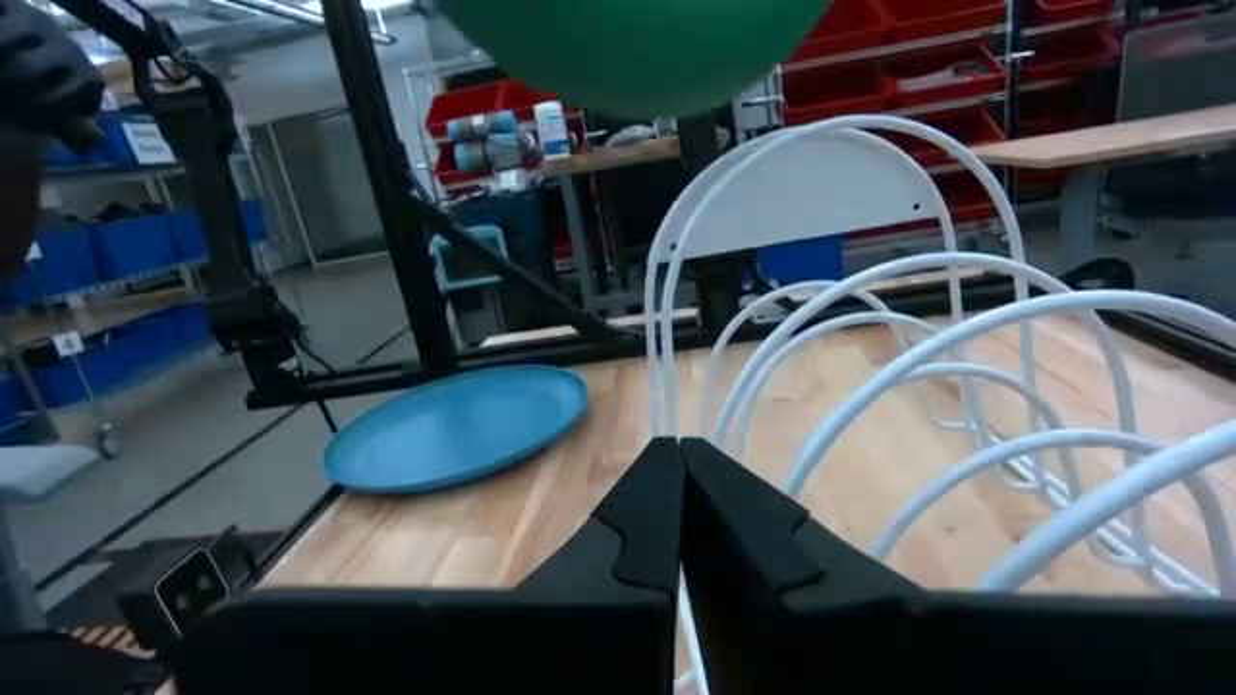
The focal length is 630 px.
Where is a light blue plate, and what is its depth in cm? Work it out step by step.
Location: (470, 423)
Edge pixels: (327, 467), (585, 393)
Apparent size = √((585 − 327)² + (467 − 393)²) = 268 px
Real size ≈ 25.1 cm
Depth = focal length × real size / apparent size = 630 × 25.1 / 268 = 59.0 cm
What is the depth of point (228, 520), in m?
2.245
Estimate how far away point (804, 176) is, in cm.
33.9
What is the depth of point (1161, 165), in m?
2.325
